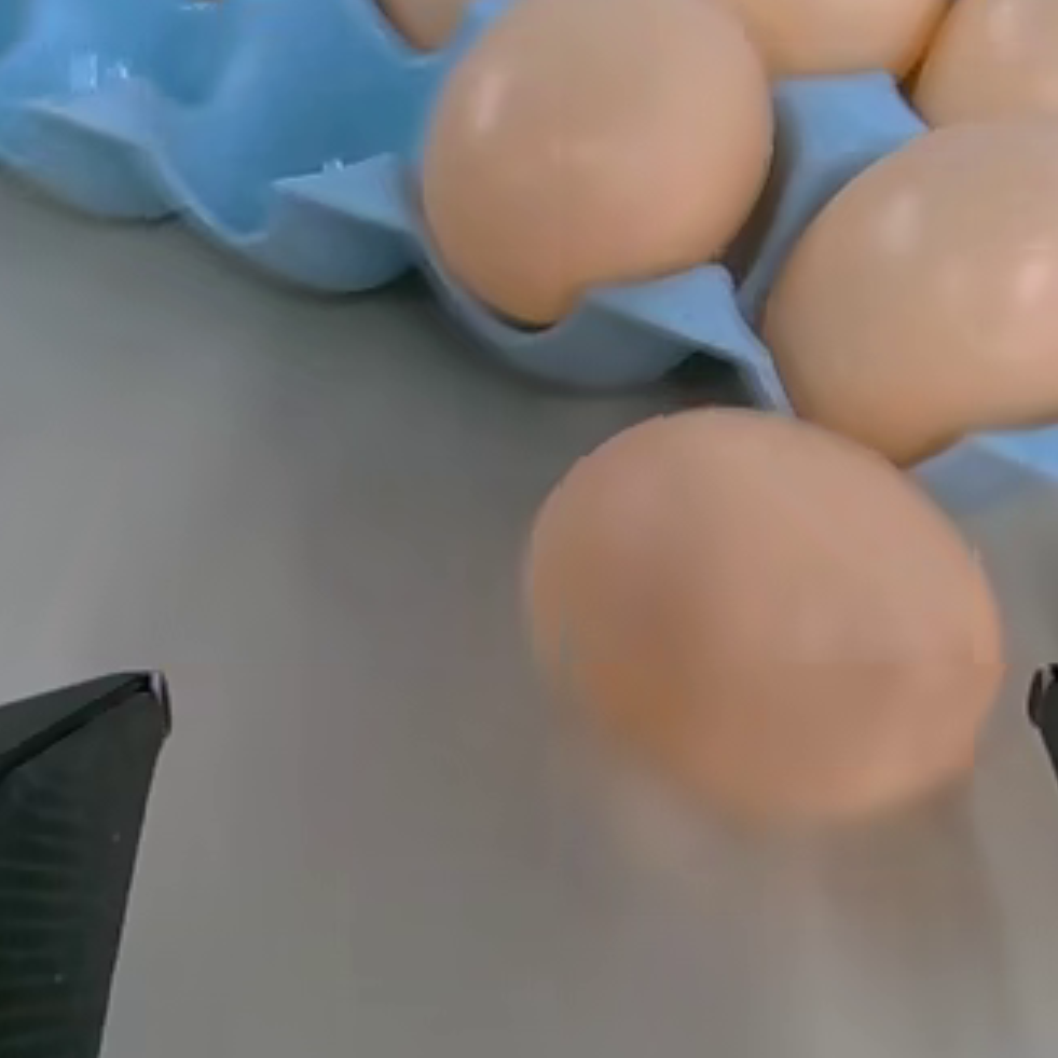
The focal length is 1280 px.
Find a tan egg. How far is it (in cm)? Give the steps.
Location: (600, 143)
Endpoints: (421, 201), (763, 71)
Apparent size = √((763 − 421)² + (201 − 71)²) = 366 px
Physical size ≈ 4.9 cm
Distance = focal length × physical size ÷ apparent size = 1280 × 4.9 ÷ 366 = 17.1 cm
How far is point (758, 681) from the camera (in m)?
0.13
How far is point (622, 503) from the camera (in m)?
0.14
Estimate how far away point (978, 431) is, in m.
0.16
